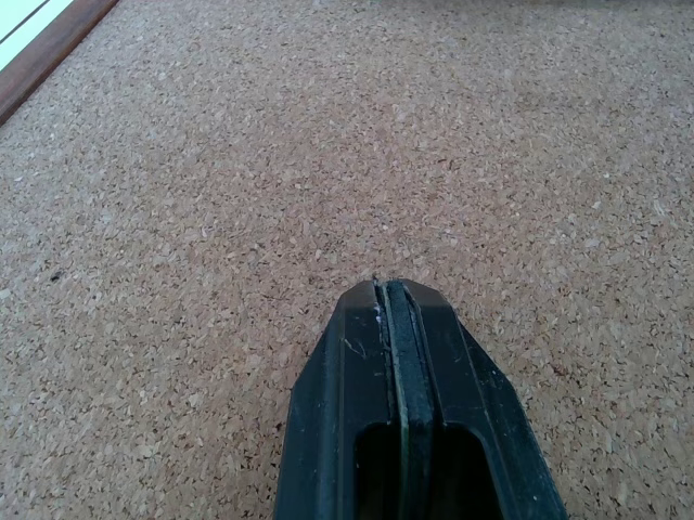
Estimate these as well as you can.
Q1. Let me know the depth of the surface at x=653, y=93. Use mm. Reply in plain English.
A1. From the viewpoint of this photo, the surface at x=653, y=93 is 140 mm away.

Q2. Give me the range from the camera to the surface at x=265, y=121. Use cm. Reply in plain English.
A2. The camera sees the surface at x=265, y=121 at a depth of 14.3 cm.

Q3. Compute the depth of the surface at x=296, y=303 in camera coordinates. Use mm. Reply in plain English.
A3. In camera coordinates, the surface at x=296, y=303 has a depth of 108 mm.

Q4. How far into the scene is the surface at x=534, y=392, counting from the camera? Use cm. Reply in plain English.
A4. The surface at x=534, y=392 is at a depth of 9.3 cm.

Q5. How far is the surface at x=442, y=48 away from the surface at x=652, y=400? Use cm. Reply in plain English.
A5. The surface at x=442, y=48 and the surface at x=652, y=400 are 13.2 cm apart.

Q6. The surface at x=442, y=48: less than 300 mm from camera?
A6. Yes

